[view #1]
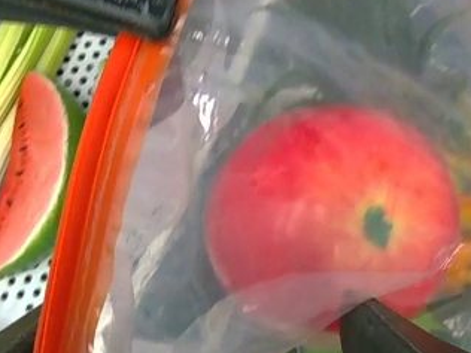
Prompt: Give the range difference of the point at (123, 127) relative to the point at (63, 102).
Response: -282 millimetres

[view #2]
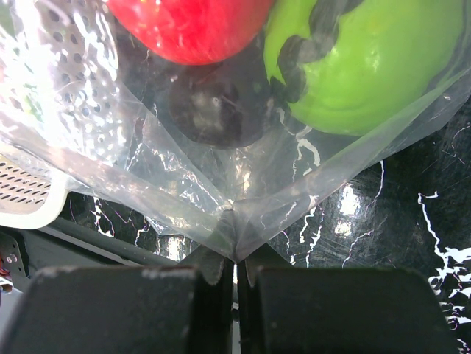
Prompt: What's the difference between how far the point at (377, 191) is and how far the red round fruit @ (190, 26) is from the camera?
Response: 84 millimetres

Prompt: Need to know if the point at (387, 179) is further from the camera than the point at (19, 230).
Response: No

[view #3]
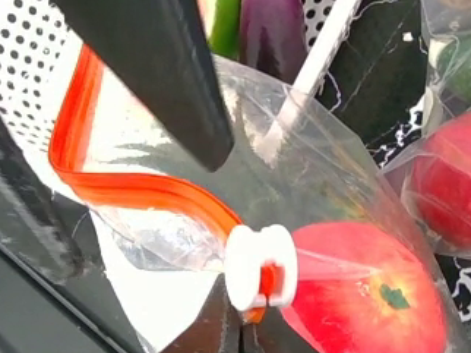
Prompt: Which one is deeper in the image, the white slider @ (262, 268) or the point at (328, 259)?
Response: The point at (328, 259)

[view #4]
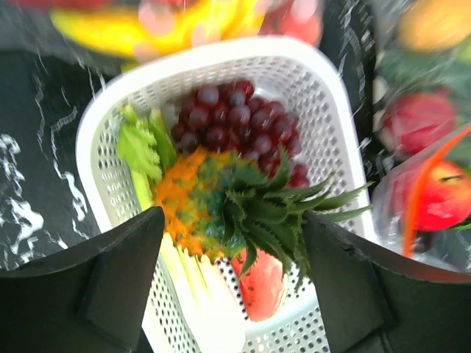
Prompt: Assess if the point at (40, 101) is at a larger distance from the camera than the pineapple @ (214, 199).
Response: Yes

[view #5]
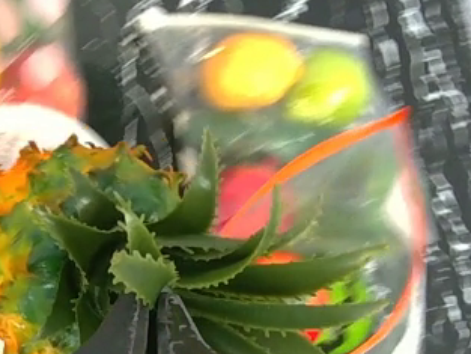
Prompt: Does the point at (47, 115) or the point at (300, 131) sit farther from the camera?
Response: The point at (300, 131)

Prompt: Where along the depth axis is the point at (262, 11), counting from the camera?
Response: 589 millimetres

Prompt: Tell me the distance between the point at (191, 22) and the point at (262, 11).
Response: 84 millimetres

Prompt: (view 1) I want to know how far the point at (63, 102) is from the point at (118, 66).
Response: 292 millimetres

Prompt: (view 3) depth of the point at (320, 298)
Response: 176 millimetres

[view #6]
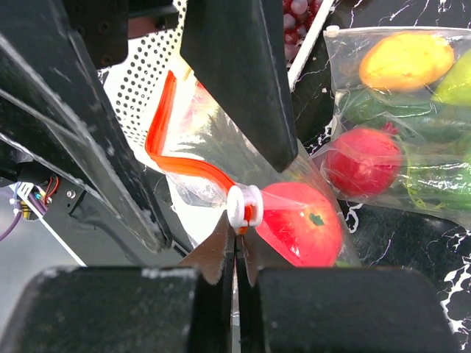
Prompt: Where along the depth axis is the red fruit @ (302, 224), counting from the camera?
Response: 188 millimetres

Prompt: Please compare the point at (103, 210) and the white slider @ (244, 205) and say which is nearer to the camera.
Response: The white slider @ (244, 205)

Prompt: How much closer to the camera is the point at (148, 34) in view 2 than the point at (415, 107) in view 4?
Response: 203 millimetres

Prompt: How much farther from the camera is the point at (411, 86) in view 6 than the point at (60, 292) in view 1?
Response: 208 millimetres

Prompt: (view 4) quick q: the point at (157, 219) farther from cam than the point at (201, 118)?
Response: No

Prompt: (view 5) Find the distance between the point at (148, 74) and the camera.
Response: 509 millimetres

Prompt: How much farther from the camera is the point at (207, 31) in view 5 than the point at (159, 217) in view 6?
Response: 463 millimetres

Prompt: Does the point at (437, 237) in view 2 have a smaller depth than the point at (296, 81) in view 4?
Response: Yes

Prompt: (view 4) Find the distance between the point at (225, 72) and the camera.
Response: 259 millimetres

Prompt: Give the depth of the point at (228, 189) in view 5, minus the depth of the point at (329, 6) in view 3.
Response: 64 millimetres

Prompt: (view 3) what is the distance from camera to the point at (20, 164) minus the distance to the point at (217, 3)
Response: -264 millimetres

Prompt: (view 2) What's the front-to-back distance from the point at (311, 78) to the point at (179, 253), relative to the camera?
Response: 172 millimetres

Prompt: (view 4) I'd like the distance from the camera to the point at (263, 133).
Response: 277 millimetres

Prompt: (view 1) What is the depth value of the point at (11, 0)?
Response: 130 millimetres

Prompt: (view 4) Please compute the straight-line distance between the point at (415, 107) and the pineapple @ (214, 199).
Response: 253 millimetres

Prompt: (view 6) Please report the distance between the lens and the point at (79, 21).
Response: 100 millimetres

